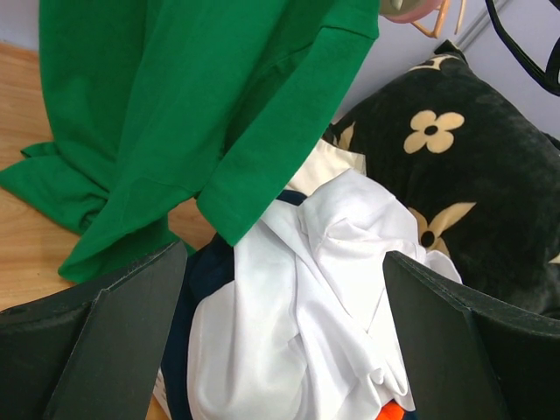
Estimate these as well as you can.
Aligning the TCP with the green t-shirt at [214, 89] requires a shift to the left.
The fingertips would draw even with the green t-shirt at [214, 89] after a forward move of 136 mm.
